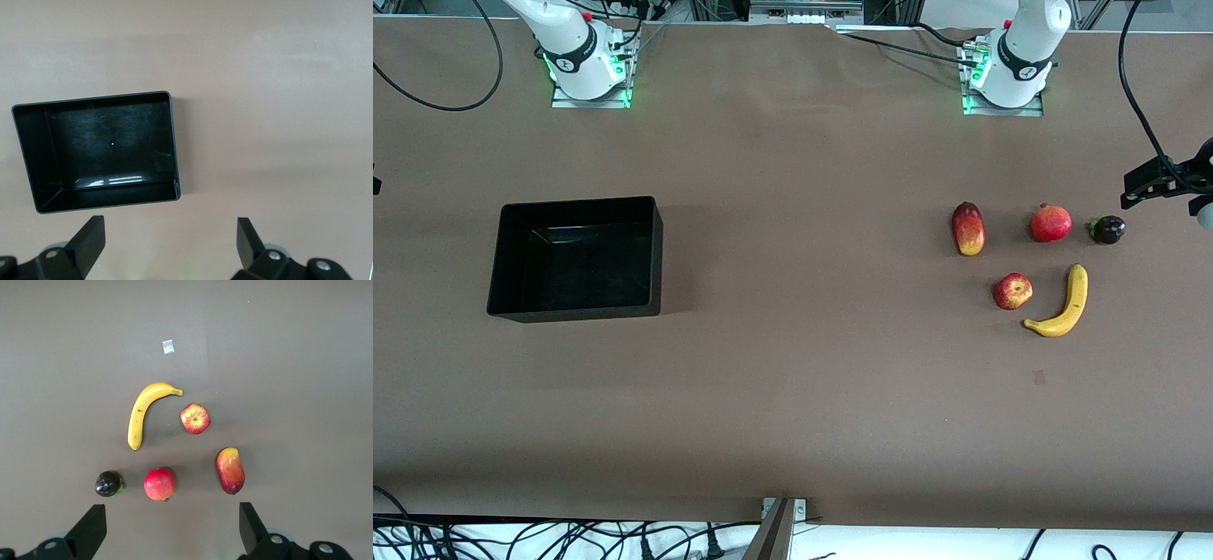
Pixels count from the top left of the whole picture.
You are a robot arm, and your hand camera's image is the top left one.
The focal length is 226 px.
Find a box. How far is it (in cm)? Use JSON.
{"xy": [94, 99], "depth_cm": 46.5}
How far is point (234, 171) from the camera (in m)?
0.594
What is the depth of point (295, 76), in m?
0.555
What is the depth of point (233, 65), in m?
0.544
